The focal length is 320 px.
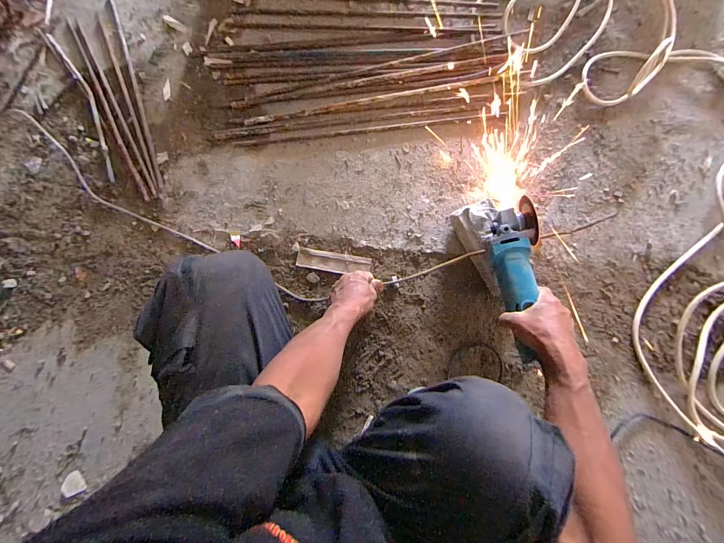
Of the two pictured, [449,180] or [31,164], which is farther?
[31,164]

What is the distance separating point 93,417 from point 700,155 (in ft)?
4.62

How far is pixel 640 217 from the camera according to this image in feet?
2.20

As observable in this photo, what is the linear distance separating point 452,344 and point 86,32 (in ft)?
3.85

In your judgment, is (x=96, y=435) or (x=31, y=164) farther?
(x=31, y=164)

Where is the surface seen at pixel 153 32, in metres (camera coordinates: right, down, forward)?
(-0.526, -0.603, 0.817)

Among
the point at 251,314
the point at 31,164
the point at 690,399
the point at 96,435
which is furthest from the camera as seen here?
the point at 31,164

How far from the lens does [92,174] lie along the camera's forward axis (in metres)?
0.77

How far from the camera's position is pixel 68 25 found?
82.7cm

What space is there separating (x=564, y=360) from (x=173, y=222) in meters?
0.80

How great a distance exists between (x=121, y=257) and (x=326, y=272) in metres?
0.48

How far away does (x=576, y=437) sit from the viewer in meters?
0.38

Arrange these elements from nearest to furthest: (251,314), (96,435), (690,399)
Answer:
(251,314) < (690,399) < (96,435)

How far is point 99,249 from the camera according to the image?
2.453 feet

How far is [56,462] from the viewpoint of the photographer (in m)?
0.68

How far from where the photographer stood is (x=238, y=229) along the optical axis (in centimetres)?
72.4

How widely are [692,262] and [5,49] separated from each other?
5.539ft

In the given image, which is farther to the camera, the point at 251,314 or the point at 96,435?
the point at 96,435

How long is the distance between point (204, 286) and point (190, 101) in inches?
23.81

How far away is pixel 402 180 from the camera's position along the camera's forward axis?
2.350ft

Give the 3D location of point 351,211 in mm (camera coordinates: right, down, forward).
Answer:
(-22, -132, 712)

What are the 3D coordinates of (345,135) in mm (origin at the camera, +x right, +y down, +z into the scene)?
(-36, -310, 734)

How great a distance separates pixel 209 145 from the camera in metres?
0.76
